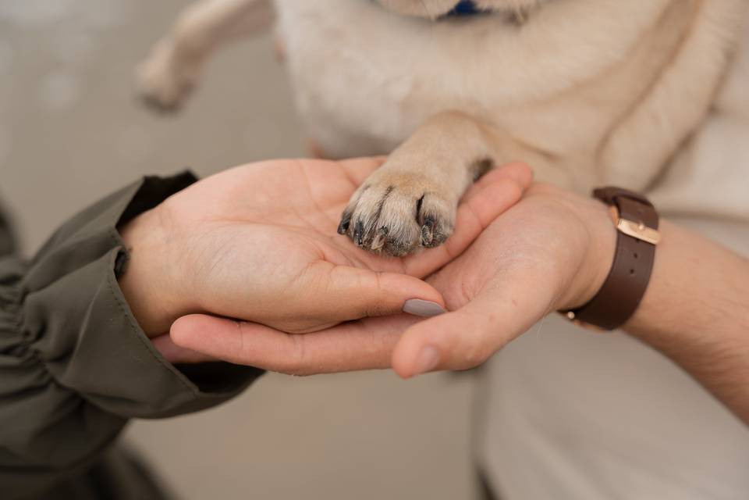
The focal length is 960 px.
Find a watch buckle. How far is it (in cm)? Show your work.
Location: (634, 228)
Edge pixels: (608, 208), (659, 242)
Size in the image = sqrt((659 - 608)**2 + (242 - 208)**2) = 61 px
Physical size ~ 2.4 cm
Depth = focal length * physical size / size in the image = 960 * 2.4 / 61 = 37.8 cm
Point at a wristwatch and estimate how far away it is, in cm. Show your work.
Location: (625, 260)
Edge pixels: (606, 329), (640, 194)
Size in the image = sqrt((640 - 606)**2 + (329 - 194)**2) = 139 px
Physical size ~ 5.5 cm
Depth = focal length * physical size / size in the image = 960 * 5.5 / 139 = 38.0 cm
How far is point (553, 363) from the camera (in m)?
0.475
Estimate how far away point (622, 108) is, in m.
0.442
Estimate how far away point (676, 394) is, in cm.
44.0
